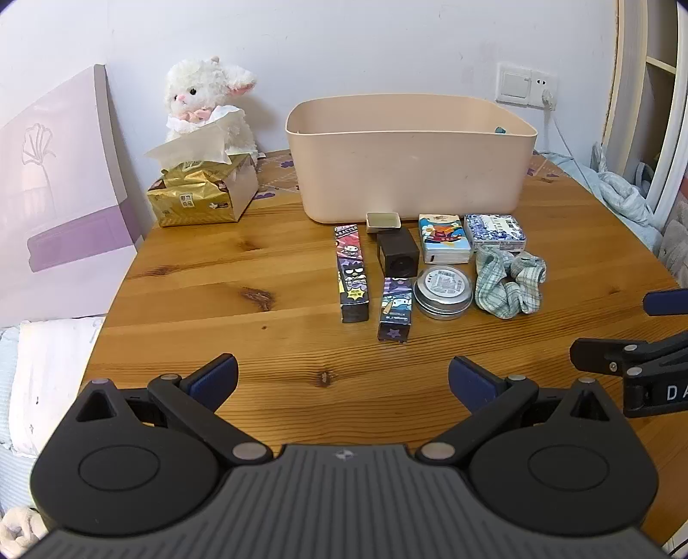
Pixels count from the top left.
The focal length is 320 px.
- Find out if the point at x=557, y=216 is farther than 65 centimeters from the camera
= no
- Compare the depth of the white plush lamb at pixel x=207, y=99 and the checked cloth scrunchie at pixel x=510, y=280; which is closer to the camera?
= checked cloth scrunchie
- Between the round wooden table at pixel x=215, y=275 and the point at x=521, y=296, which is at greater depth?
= round wooden table at pixel x=215, y=275
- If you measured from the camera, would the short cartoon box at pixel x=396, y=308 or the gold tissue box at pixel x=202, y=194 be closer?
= short cartoon box
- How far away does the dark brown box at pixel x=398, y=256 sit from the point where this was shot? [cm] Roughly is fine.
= 29
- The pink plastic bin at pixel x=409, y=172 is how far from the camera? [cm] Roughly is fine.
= 31
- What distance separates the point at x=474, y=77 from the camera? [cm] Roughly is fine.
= 52
